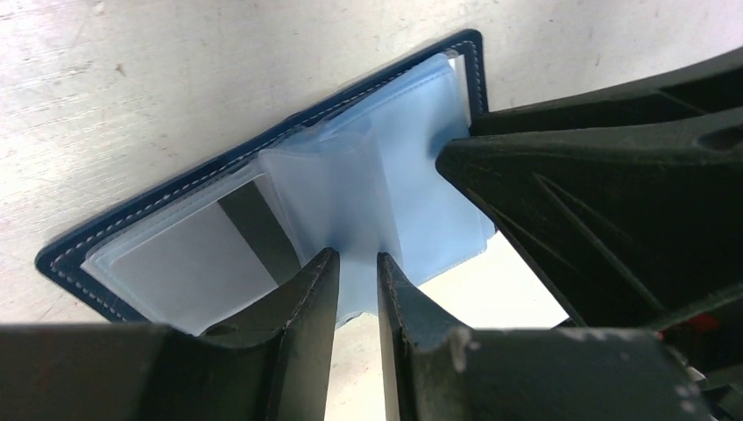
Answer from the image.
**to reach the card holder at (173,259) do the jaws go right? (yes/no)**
No

